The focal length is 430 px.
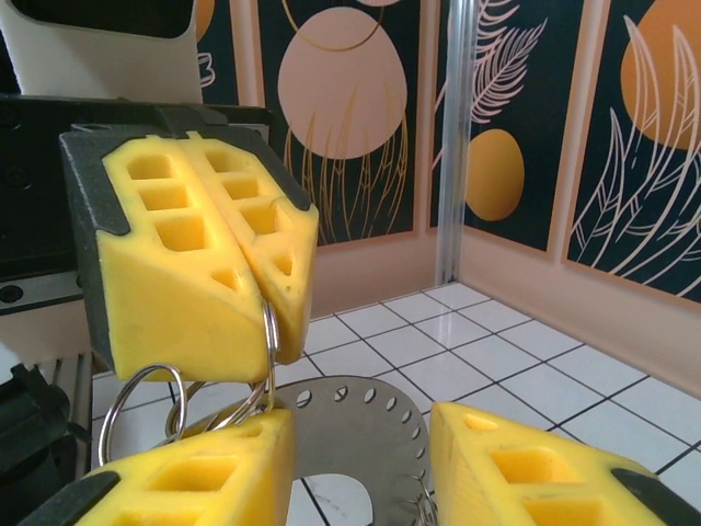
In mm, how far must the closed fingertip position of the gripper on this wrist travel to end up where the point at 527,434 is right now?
35

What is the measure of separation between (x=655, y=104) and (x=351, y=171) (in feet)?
1.575

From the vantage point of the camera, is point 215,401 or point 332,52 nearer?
point 215,401

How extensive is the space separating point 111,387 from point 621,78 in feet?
2.772

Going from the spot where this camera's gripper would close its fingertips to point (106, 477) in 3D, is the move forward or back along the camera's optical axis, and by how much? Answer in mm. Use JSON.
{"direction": "back", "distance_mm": 30}

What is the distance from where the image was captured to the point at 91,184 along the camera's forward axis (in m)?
0.089

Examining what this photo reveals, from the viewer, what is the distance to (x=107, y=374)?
0.637 meters

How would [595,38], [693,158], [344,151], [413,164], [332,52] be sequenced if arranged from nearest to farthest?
[693,158], [595,38], [332,52], [344,151], [413,164]

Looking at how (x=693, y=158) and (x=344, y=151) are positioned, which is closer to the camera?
(x=693, y=158)

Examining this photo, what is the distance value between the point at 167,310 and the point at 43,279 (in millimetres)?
71

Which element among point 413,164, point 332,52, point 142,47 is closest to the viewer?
point 142,47

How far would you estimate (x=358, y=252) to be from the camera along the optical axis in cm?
88.3

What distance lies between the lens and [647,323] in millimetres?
638

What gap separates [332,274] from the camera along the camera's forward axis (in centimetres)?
86.6

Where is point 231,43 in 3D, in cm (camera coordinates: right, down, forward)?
(-18.3, -34.6, 66.2)

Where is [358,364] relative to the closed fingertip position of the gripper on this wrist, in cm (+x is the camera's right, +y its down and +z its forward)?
(1.1, 11.1, 56.0)

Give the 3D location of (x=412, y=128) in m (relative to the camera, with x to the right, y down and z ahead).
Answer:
(0.123, -0.275, 0.858)

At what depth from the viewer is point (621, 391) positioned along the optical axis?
0.577m

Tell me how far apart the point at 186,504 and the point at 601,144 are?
2.460 ft

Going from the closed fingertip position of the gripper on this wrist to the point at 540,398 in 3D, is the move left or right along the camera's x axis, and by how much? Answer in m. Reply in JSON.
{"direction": "right", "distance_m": 0.250}

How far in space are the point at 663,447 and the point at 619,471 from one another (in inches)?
21.87

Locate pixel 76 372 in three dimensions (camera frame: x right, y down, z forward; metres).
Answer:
(-0.410, 0.156, 0.641)

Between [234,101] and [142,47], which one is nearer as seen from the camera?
[142,47]

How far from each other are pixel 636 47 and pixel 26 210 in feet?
2.381

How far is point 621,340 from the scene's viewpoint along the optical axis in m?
0.678

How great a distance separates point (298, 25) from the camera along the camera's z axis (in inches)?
27.59

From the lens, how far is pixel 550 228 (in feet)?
2.483
